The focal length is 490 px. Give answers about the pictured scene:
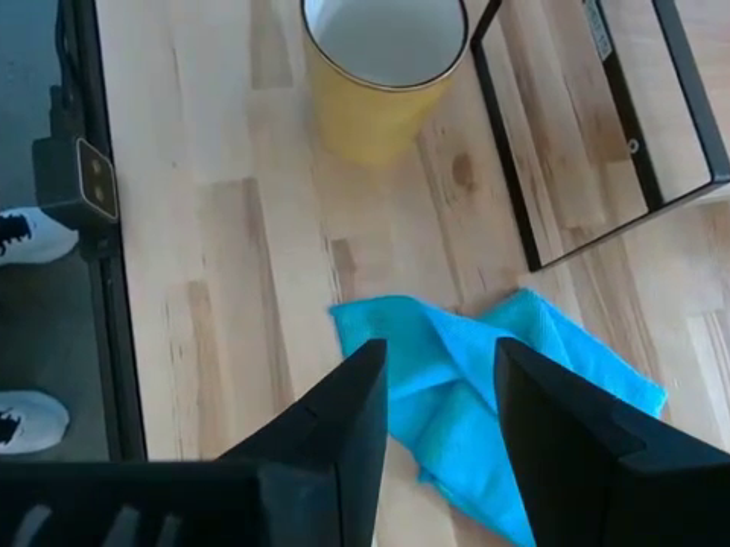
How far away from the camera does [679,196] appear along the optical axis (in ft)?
0.730

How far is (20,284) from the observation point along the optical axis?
1.162 metres

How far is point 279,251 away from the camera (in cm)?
36.0

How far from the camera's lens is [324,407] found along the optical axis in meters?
0.072

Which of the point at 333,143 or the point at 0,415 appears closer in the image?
the point at 333,143

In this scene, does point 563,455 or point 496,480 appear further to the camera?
point 496,480

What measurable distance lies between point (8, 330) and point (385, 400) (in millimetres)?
1318

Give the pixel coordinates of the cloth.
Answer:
[490, 388]

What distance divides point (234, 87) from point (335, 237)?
0.142m

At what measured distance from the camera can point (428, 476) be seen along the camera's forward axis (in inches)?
13.13

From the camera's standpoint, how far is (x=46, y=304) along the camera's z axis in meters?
1.159

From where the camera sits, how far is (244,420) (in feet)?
1.096

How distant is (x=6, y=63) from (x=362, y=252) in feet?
4.287

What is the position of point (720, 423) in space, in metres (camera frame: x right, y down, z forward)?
(0.277, 0.117, 0.363)

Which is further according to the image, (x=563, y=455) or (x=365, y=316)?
(x=365, y=316)

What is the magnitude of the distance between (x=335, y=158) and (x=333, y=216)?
0.046 m

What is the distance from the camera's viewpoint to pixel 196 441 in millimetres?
329

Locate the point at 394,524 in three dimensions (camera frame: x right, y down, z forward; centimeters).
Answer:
(2.0, 17.1, 33.2)
